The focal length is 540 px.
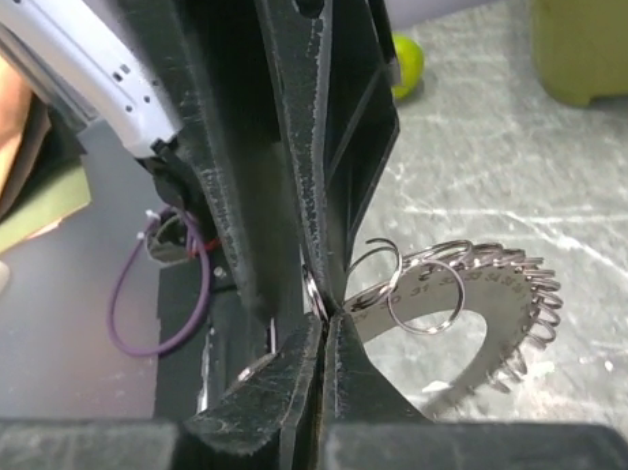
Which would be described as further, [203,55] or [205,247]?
[205,247]

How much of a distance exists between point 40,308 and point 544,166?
0.59 metres

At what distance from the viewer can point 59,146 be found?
785 mm

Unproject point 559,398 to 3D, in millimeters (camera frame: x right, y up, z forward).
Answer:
(197, -132, 414)

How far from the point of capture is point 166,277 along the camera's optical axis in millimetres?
610

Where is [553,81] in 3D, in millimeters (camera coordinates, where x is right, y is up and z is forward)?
(258, 166, 567)

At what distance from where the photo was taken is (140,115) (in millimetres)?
484

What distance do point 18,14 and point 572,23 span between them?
1.536 feet

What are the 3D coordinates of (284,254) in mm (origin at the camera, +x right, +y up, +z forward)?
(-9, -6, 159)

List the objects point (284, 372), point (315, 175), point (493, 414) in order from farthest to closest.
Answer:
1. point (493, 414)
2. point (315, 175)
3. point (284, 372)

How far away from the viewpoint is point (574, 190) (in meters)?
0.52

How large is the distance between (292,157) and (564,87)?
0.52 metres

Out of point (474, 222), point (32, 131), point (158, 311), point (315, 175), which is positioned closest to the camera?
point (315, 175)

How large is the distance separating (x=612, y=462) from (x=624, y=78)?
0.60m

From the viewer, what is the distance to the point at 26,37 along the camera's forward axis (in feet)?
1.46

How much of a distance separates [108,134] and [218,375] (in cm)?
45.1

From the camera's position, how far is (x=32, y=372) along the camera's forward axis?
0.60 meters

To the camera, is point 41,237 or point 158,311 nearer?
point 158,311

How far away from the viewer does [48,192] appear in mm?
765

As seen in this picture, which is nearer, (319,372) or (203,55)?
(319,372)

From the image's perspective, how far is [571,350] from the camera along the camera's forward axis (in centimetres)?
43.1

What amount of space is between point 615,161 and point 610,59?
0.10 metres

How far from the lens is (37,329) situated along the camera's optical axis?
0.63 metres
